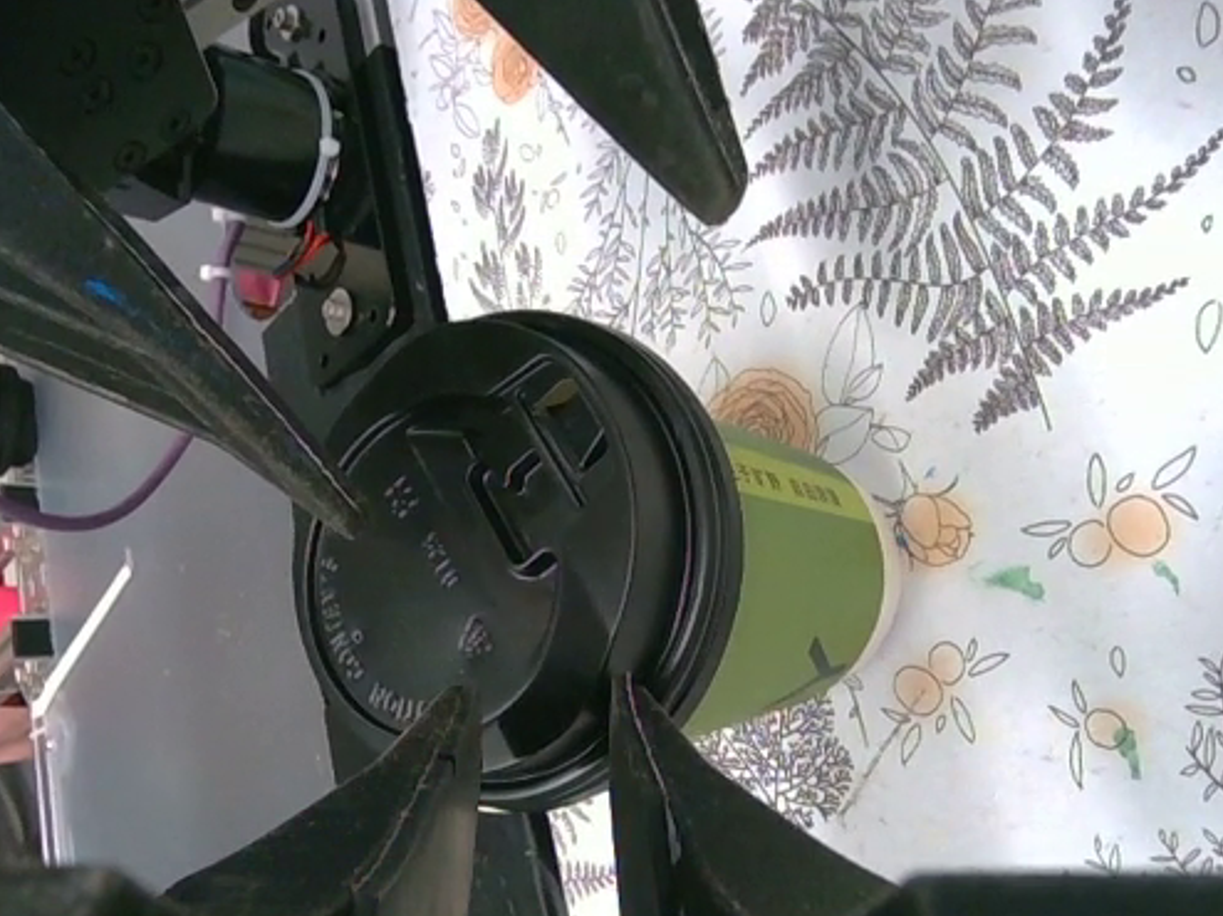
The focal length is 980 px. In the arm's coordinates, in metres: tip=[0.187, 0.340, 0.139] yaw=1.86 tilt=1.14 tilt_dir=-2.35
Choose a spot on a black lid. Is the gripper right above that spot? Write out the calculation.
Black lid: at (543, 553)
Where the gripper would land: (561, 706)
Gap right in the image ≈ -0.004 m
Gap up in the image ≈ 0.024 m
Image right, in the arm's axes = (cos(yaw), sin(yaw)) = (cos(1.86), sin(1.86)) = (-0.285, 0.958)
Image up, in the arm's axes = (-sin(yaw), cos(yaw)) = (-0.958, -0.285)
Move = gap right × image right + gap up × image up = -0.004 × (-0.285, 0.958) + 0.024 × (-0.958, -0.285) = (-0.022, -0.011) m
Target = tip + move = (0.187, 0.340) + (-0.022, -0.011) = (0.165, 0.329) m
Length of the move = √((-0.022)² + (-0.011)²) = 0.025 m
Lined up (within 0.02 m)? 0.025 ≥ 0.02, so no
